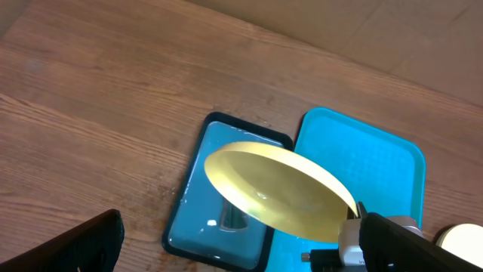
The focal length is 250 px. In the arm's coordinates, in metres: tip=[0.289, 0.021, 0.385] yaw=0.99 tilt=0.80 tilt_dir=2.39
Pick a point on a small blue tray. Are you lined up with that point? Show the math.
Small blue tray: pixel (189, 219)
Spot straight below the gripper: (204, 220)
Gap right in the picture ≈ -0.028 m
Gap up in the picture ≈ 0.002 m
Picture right, in the arm's axes = (cos(yaw), sin(yaw)) = (cos(0.99), sin(0.99)) = (0.549, 0.836)
Picture up, in the arm's axes = (-sin(yaw), cos(yaw)) = (-0.836, 0.549)
Move = gap right × picture right + gap up × picture up = -0.028 × (0.549, 0.836) + 0.002 × (-0.836, 0.549) = (-0.017, -0.022) m
Goal = tip + move = (0.289, 0.021) + (-0.017, -0.022) = (0.272, -0.001) m
Length of the move = √((-0.017)² + (-0.022)²) = 0.028 m
Lined up (within 0.02 m)? 0.028 ≥ 0.02, so no
